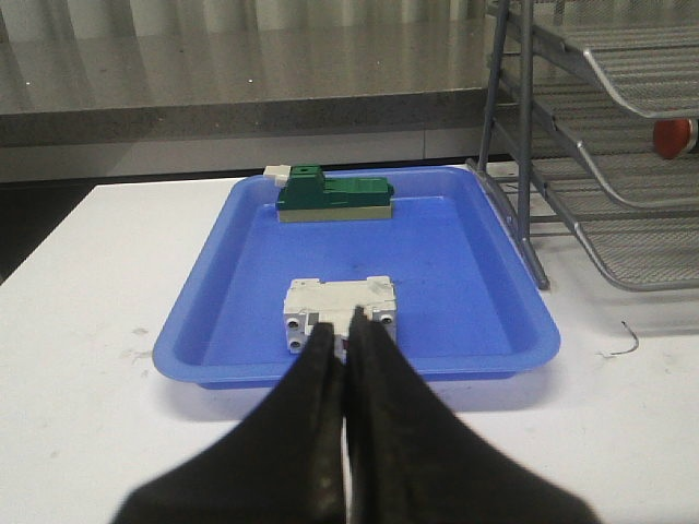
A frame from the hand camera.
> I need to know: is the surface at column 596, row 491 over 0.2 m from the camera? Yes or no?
yes
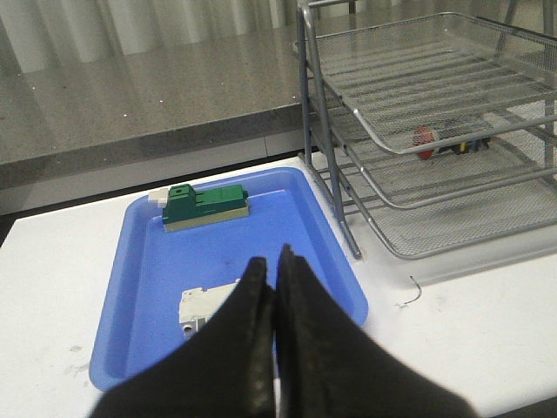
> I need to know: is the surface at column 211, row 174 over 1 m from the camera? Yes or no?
no
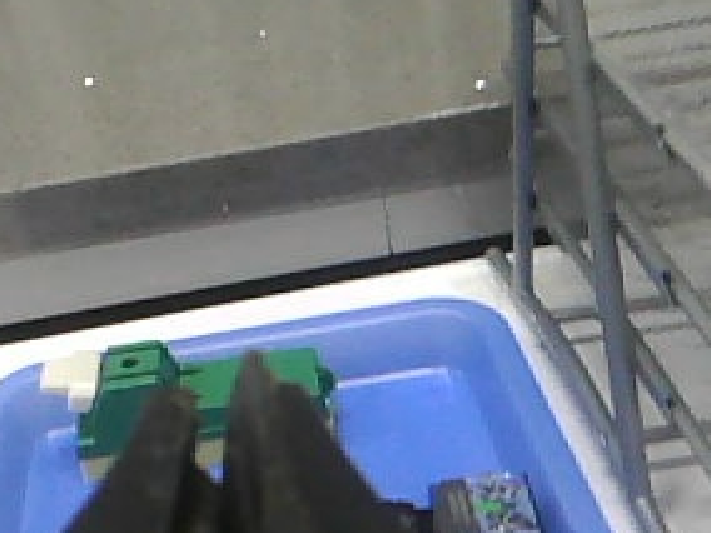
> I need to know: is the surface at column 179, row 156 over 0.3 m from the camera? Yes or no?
yes
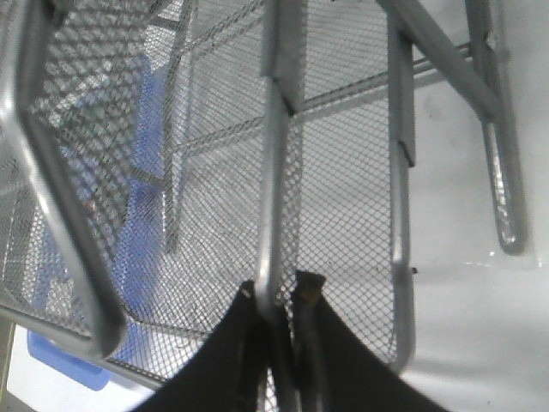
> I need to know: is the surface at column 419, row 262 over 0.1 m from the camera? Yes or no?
yes
